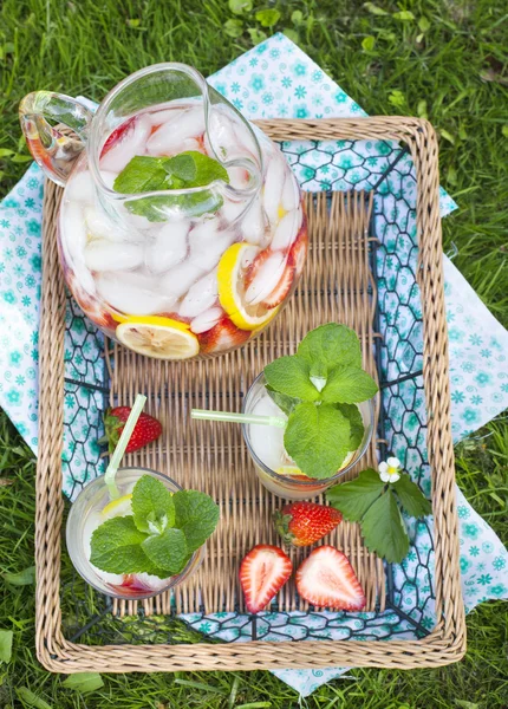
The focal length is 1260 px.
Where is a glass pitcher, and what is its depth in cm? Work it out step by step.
Pixel: (169, 213)
Opposite edges: (51, 92), (252, 336)
Size in the image = √((252 - 51)² + (336 - 92)²) = 316 px
True size ≈ 18.2 cm
Distance = focal length · true size / size in the image = 1260 · 18.2 / 316 = 72.6 cm
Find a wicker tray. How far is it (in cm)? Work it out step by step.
Pixel: (225, 449)
Opposite edges: (158, 667), (404, 118)
Size in the image = √((404 - 158)² + (667 - 118)²) = 602 px
True size ≈ 40.5 cm
Distance = focal length · true size / size in the image = 1260 · 40.5 / 602 = 84.8 cm
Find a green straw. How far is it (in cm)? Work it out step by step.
Pixel: (123, 446)
Opposite edges: (110, 496), (141, 394)
Size in the image = √((141 - 110)² + (496 - 394)²) = 107 px
True size ≈ 6.6 cm
Distance = focal length · true size / size in the image = 1260 · 6.6 / 107 = 77.7 cm
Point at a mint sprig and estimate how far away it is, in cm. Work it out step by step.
Pixel: (321, 398)
Opposite edges: (317, 477), (329, 323)
Size in the image = √((329 - 317)² + (477 - 323)²) = 154 px
True size ≈ 9.3 cm
Distance = focal length · true size / size in the image = 1260 · 9.3 / 154 = 76.1 cm
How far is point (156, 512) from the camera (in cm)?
75.6
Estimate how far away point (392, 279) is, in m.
0.88
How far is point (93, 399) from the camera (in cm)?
86.5
